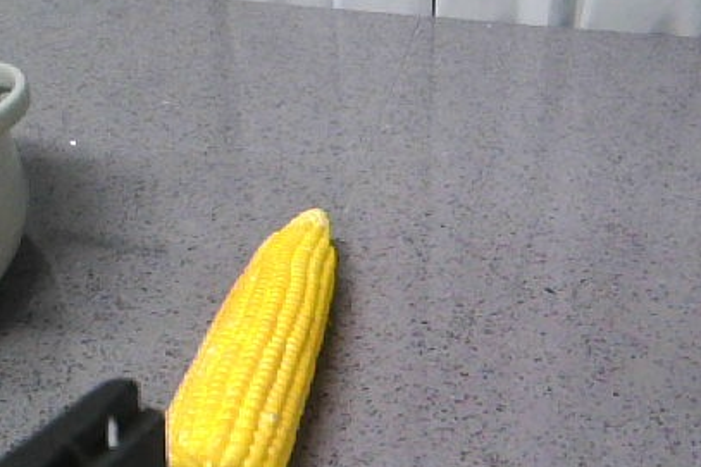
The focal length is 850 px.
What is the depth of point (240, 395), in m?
0.326
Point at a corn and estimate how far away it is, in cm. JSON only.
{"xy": [233, 414], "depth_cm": 31.8}
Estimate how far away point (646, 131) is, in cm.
60.1
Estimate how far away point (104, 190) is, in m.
0.520
